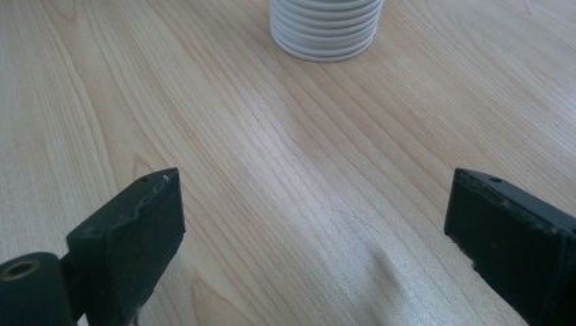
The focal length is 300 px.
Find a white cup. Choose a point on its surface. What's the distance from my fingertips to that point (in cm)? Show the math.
Where the fingertips would meet: at (310, 179), depth ~ 11.2 cm
White cup: at (322, 30), depth ~ 17.1 cm
Ahead = object depth - fingertip depth = 17.1 - 11.2 = 5.9 cm
Right of the fingertips ~ 1.2 cm
Down from the fingertips ~ -8.3 cm
Total distance = sqrt(ahead**2 + right**2 + down**2) = sqrt(5.9**2 + 1.2**2 + (-8.3)**2) = 10.3 cm
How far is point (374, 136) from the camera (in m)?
0.16
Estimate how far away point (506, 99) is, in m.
0.17
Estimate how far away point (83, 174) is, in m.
0.15
